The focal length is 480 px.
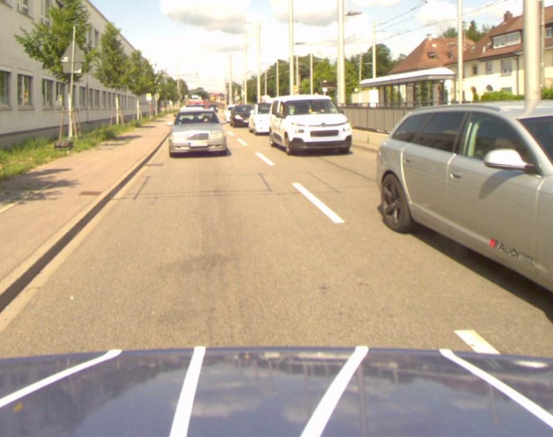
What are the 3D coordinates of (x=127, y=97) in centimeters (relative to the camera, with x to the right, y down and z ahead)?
(-1886, -1476, 5669)

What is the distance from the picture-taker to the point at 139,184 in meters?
10.1

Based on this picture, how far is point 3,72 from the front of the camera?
1842cm

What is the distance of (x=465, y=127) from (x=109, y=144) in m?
15.5

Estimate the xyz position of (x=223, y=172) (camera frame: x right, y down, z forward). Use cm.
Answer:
(-135, -109, 1155)

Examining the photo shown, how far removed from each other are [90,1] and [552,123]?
37.0 meters

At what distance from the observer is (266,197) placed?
345 inches

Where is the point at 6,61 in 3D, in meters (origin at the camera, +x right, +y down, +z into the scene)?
(-11.87, -6.63, 18.59)

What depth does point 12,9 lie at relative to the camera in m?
18.8

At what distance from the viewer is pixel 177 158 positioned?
14405mm

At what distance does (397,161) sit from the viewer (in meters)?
5.77

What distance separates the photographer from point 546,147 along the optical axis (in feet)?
15.9

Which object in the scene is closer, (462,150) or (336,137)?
(462,150)

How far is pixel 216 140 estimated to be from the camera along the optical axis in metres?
14.1

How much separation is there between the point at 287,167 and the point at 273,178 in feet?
5.29

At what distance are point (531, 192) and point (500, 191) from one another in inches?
12.9

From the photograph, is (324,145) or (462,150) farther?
(324,145)

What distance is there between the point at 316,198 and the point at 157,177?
14.5 feet

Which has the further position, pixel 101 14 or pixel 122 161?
pixel 101 14

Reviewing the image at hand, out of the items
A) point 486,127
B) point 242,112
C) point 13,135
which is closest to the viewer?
point 486,127

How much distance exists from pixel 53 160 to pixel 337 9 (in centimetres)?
1275

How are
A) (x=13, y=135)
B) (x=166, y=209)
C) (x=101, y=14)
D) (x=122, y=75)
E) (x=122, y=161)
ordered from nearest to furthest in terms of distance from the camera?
(x=166, y=209) → (x=122, y=161) → (x=13, y=135) → (x=122, y=75) → (x=101, y=14)

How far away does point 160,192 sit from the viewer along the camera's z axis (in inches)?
363
